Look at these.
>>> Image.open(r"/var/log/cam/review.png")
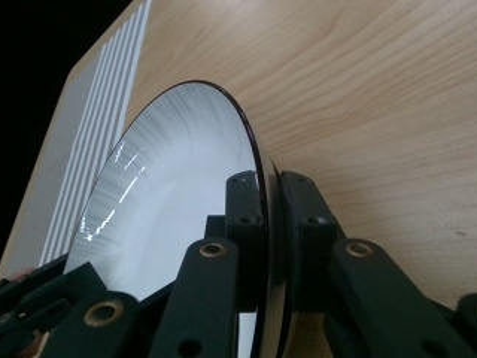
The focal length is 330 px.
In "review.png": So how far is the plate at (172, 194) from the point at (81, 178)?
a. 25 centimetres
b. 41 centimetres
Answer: a.
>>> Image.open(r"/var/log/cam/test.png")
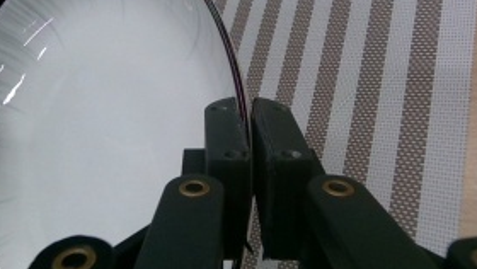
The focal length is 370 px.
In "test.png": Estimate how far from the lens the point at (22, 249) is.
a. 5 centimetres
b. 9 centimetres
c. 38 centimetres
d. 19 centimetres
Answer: d.
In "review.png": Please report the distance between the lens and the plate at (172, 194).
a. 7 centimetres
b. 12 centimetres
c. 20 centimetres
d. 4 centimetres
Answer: c.
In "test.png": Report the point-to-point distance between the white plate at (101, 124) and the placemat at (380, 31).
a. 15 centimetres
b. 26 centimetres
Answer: a.
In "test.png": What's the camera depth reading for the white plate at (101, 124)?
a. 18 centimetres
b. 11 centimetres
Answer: a.
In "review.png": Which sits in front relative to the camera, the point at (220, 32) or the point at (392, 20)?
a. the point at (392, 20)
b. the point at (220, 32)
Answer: a.
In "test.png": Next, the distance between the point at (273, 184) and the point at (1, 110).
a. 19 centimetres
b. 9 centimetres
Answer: a.
